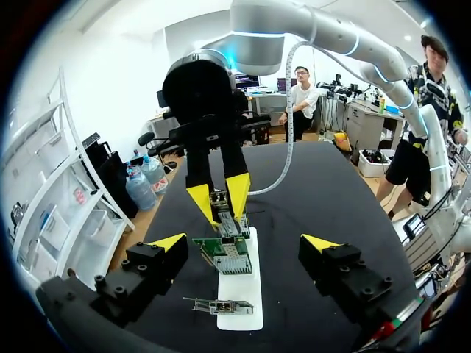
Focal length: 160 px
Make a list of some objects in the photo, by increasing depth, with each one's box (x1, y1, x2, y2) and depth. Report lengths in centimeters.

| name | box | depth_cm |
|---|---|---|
| green circuit board | [193, 236, 252, 274] | 19.2 |
| clear plastic water jug | [126, 169, 157, 211] | 134.3 |
| clear plastic water jug | [141, 156, 169, 195] | 151.2 |
| computer monitor | [277, 78, 297, 93] | 218.4 |
| computer monitor | [157, 90, 168, 108] | 235.2 |

